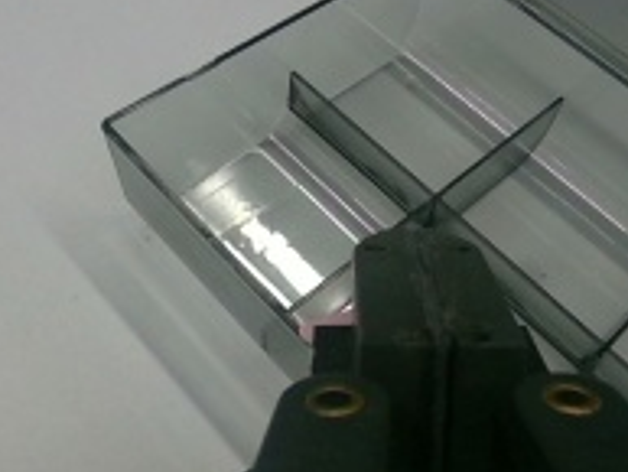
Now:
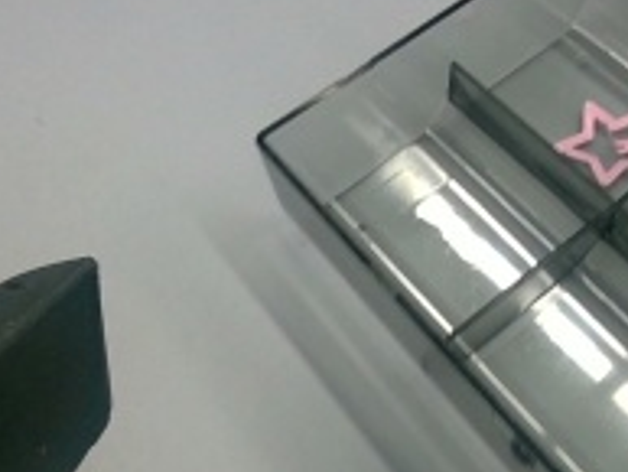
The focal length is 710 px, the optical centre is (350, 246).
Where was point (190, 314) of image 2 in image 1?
[28, 305]
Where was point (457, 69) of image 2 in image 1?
[297, 79]
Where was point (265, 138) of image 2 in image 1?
[111, 123]
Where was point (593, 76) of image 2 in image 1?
[421, 96]
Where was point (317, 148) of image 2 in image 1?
[163, 138]
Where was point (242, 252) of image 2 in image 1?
[85, 245]
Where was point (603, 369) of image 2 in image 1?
hidden
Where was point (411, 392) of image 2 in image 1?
[252, 373]
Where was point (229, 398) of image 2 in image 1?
[68, 386]
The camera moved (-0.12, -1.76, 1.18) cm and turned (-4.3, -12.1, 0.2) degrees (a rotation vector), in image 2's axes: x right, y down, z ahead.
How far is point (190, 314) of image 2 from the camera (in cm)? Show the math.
In image 1: (28, 305)
Lens distortion: small
Without the rotation = (28, 305) rotated by (4.3, 12.1, -0.2) degrees = (196, 250)
Shift in y = 250 - 314 = -64 px
Pixels from centre = 250 - 246 = 4 px
Depth = (focal length * move down - pixels from centre * move ahead) / shift = (710 * (-1.76) - 4 * 1.18) / (-64) = (-1249.6 - 4.72) / (-64) = -1254.32 / (-64) = 19.6 cm
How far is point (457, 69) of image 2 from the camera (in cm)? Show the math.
In image 1: (297, 79)
Lens distortion: small
Without the rotation = (297, 79) rotated by (4.3, 12.1, -0.2) degrees = (447, 20)
Shift in y = 20 - 69 = -49 px
Pixels from centre = 20 - 246 = -226 px
Depth = (focal length * move down - pixels from centre * move ahead) / shift = (710 * (-1.76) - (-226) * 1.18) / (-49) = (-1249.6 - (-266.68)) / (-49) = -982.92 / (-49) = 20.1 cm
